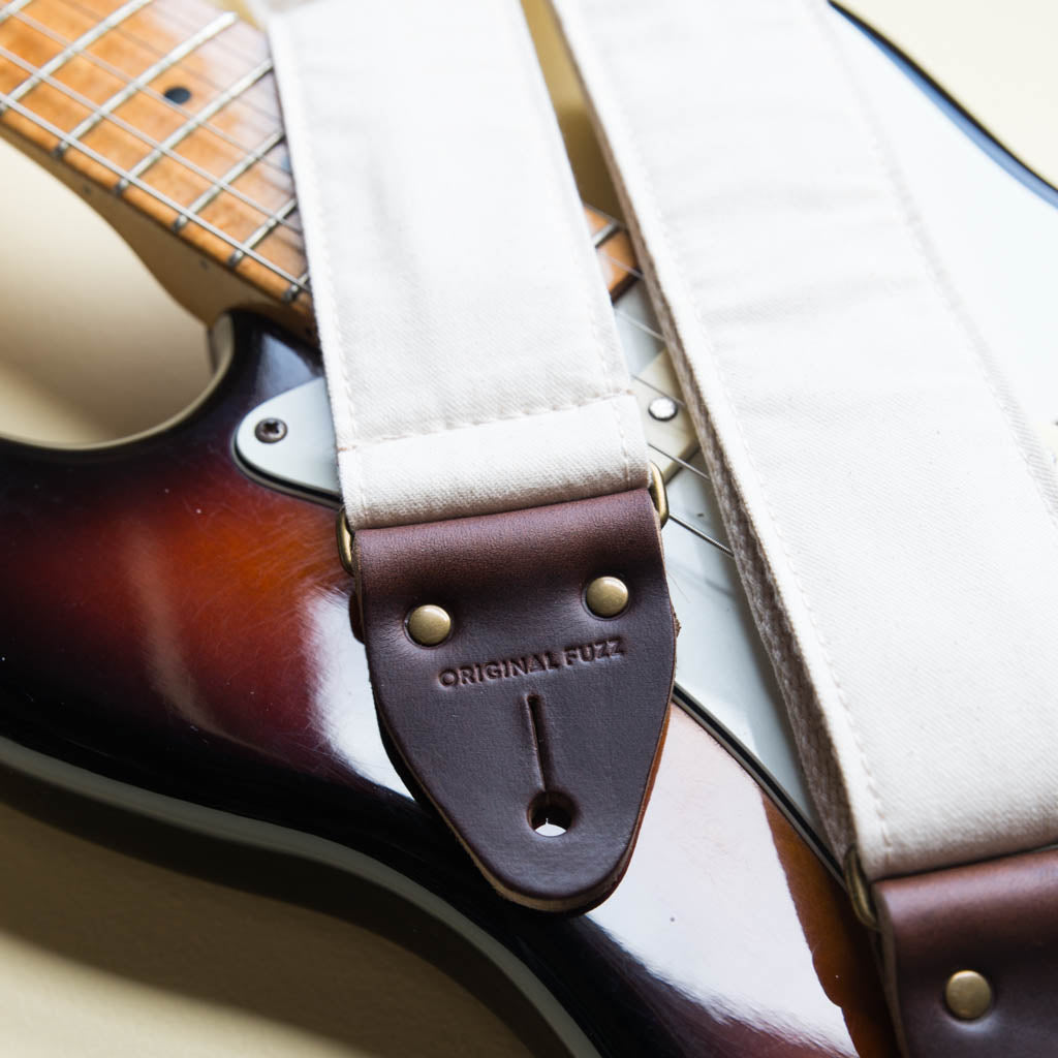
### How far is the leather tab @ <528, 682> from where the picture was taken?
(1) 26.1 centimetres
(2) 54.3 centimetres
1

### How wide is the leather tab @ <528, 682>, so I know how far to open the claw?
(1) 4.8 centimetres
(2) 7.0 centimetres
1

